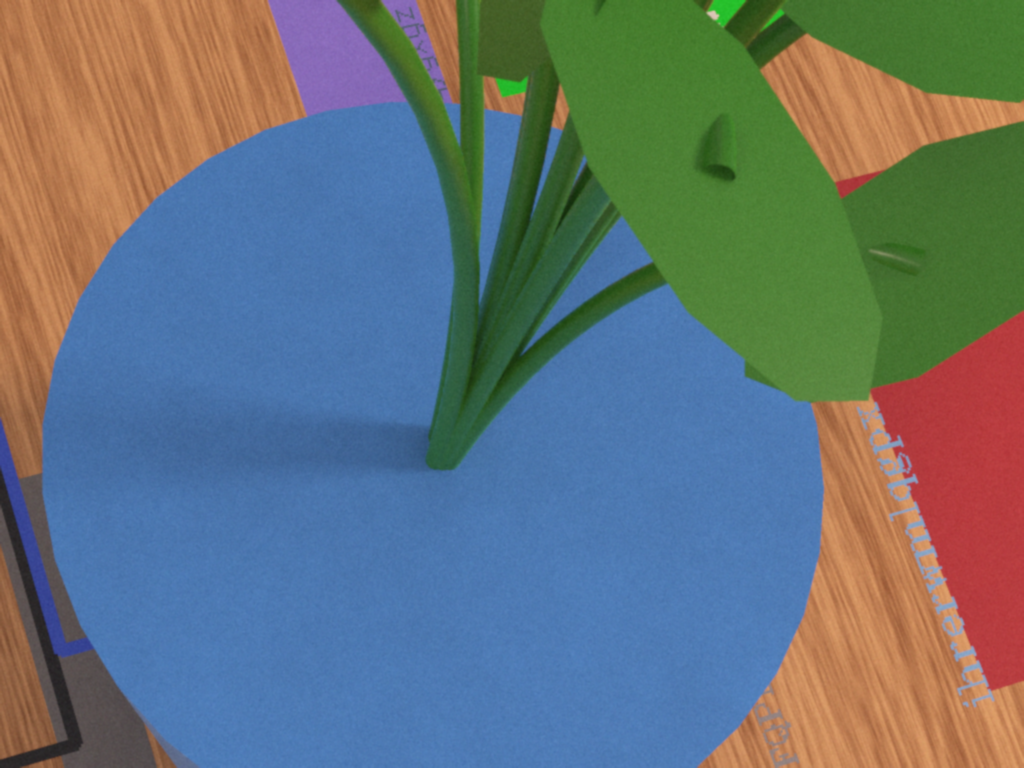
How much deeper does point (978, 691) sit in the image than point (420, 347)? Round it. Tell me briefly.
The difference in camera distance, point (978, 691) minus point (420, 347), is 14 centimetres.
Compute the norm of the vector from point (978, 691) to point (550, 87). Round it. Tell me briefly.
Taking depth into account, point (978, 691) and point (550, 87) are 32 centimetres apart.
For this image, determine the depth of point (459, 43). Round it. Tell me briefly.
The range from the camera to point (459, 43) is 40 centimetres.
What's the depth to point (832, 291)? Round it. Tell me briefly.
Relative to the camera, point (832, 291) sits at a depth of 27 centimetres.
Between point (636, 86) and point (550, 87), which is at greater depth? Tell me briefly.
Measured from the camera, the farther of point (636, 86) and point (550, 87) is point (550, 87).
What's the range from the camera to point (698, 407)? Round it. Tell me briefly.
The estimated depth of point (698, 407) from the camera is 49 centimetres.
